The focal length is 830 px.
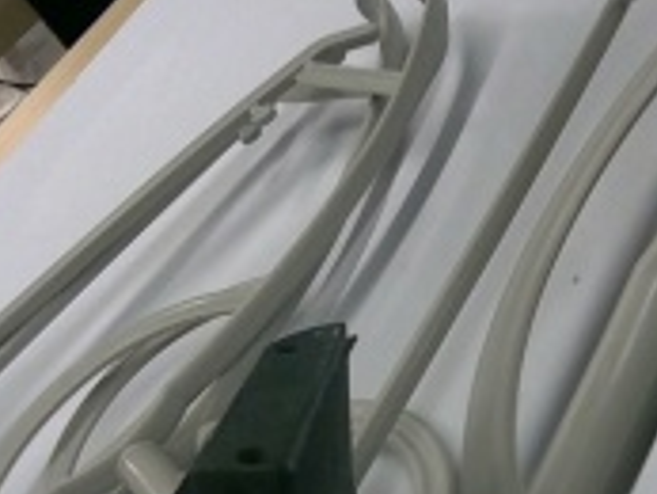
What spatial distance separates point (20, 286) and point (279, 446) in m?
0.343

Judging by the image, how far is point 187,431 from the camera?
24.5 centimetres

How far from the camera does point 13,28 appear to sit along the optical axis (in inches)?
71.05

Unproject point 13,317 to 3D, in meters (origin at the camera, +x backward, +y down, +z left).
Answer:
(-0.312, 0.026, 0.110)

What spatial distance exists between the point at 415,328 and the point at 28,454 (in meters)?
0.149

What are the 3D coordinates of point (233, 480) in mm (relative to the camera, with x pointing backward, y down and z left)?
(-75, 21, 8)

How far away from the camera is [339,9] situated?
0.447 metres

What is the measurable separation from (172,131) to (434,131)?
15.9cm

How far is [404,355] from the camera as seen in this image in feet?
0.792

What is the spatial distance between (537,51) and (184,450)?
20.9 cm

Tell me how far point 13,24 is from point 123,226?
162.5 cm

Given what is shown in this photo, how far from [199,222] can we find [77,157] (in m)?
0.133

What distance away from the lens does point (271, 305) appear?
264mm

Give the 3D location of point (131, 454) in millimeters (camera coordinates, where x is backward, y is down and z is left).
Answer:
(-232, 57, 53)

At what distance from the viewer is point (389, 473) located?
0.732ft

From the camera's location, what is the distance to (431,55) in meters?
0.346

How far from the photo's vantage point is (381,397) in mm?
237

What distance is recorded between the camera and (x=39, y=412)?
1.016 feet
